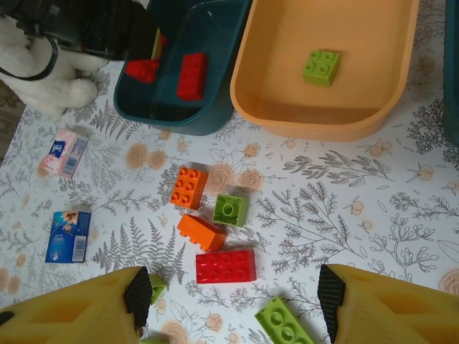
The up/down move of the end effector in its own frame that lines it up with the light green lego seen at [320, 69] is 0.044 m up.
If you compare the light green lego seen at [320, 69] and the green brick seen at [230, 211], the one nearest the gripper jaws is the green brick.
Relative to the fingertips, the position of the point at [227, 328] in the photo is lower.
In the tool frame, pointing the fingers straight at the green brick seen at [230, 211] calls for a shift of 0.001 m left and 0.105 m down.
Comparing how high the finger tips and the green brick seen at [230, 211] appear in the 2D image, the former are lower.
